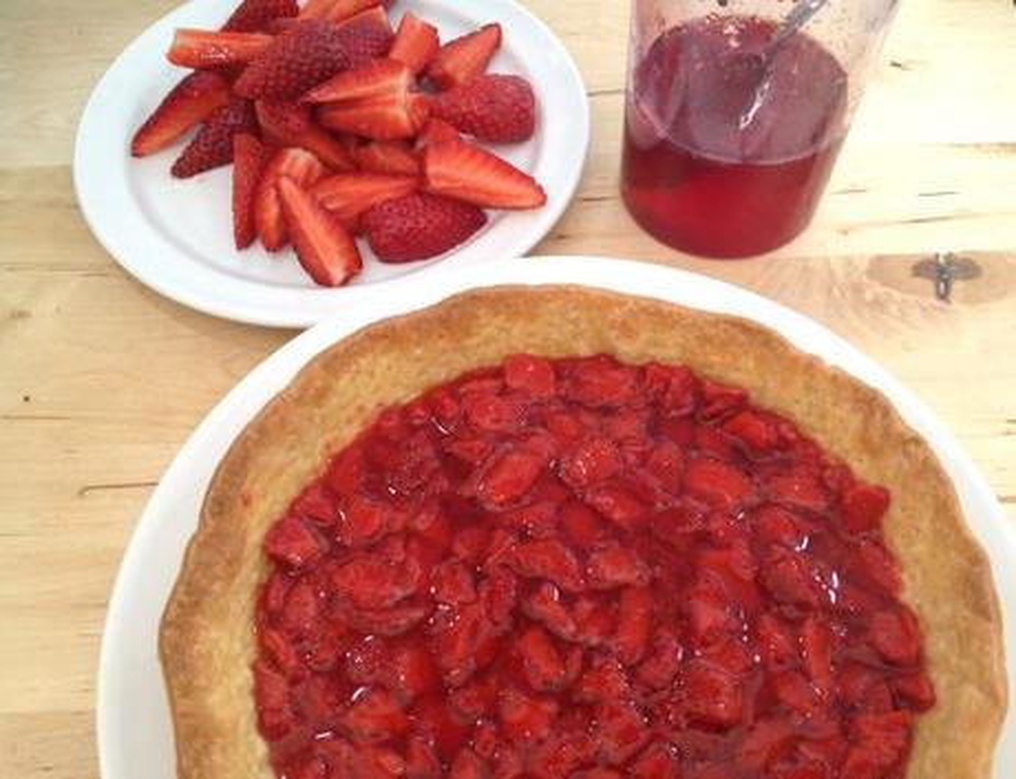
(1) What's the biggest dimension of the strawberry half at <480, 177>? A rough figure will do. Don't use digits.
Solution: four centimetres
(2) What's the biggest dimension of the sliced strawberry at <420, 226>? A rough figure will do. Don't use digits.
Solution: four centimetres
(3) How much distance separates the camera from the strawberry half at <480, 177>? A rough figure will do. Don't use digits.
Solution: fifty-four centimetres
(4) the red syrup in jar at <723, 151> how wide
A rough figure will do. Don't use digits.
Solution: eight centimetres
